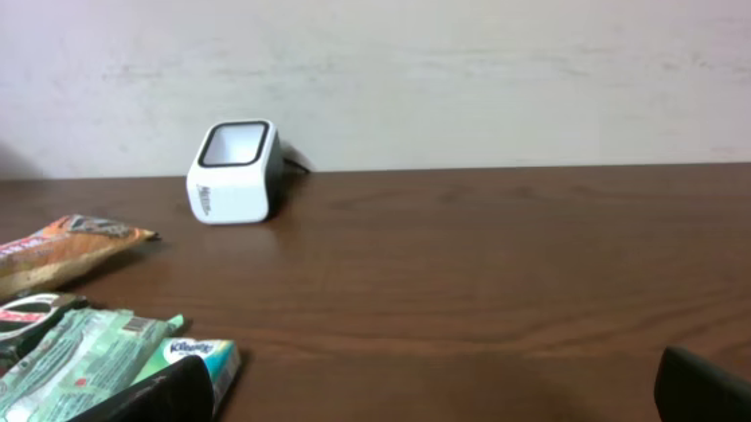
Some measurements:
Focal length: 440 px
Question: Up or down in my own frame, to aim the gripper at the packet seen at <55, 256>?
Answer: down

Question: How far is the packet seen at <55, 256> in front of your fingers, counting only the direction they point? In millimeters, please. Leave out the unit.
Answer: 260

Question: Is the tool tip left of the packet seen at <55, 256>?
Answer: no

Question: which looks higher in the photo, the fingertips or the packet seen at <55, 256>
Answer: the packet seen at <55, 256>

